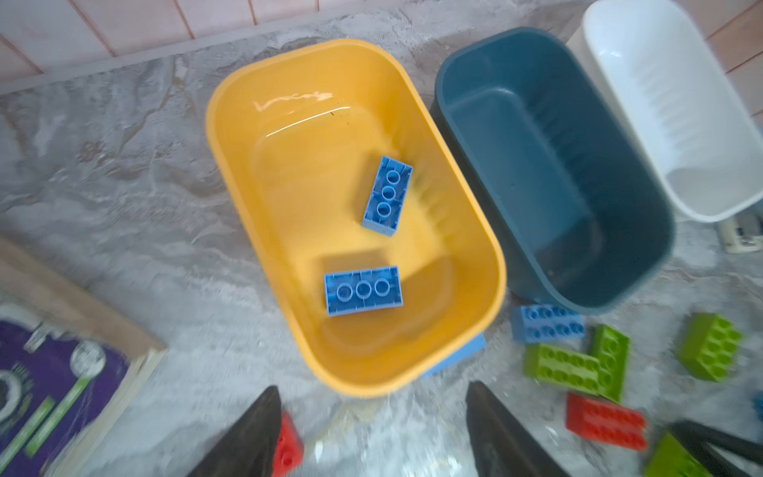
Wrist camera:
[request] Pushing the blue brick near [364, 290] in a straight line until it touches the green lego near [560, 366]: which way does the blue brick near [364, 290] travel in the camera's view, right or left?
[reply] Right
[request] If a robot used the green lego near [560, 366]'s position as its estimate of where the blue brick near [364, 290] is, which way would that estimate be off in the image, right or left?
[reply] Right
